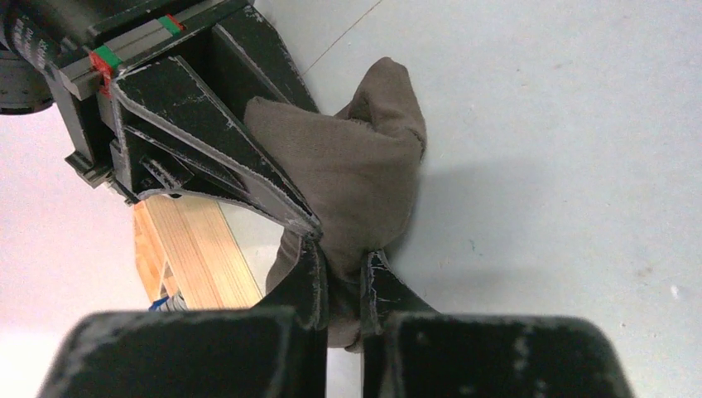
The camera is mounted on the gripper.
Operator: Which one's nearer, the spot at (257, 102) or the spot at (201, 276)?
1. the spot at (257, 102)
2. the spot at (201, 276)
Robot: 1.
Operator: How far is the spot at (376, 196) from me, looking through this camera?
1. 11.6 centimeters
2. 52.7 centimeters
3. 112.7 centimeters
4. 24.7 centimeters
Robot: 1.
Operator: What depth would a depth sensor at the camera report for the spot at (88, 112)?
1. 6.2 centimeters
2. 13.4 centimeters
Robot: 2.
